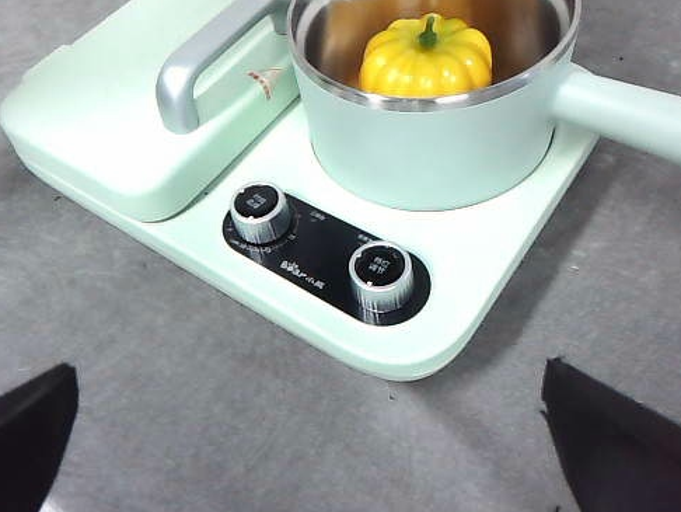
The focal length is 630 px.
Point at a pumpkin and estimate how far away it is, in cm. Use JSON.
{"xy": [428, 55], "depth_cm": 37.5}
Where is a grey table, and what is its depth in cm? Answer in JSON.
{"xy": [199, 429], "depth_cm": 36.7}
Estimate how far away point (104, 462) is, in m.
0.365
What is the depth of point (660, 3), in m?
0.531
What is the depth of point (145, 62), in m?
0.444
